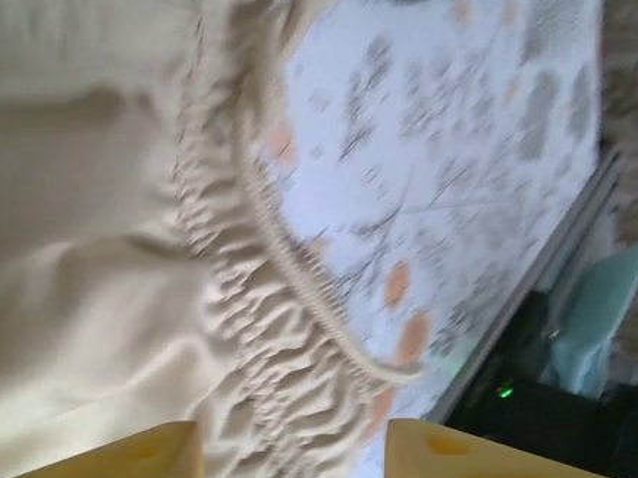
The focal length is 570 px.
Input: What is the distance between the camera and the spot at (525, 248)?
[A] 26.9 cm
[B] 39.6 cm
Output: B
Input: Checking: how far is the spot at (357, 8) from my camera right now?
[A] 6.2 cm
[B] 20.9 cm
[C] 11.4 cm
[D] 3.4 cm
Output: B
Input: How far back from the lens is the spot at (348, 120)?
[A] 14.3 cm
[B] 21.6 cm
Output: B
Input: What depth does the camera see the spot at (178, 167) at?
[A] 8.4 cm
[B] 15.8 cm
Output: B
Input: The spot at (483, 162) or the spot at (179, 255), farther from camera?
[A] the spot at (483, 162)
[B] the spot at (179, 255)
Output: A
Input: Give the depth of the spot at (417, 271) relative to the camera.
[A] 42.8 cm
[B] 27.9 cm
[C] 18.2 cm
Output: B
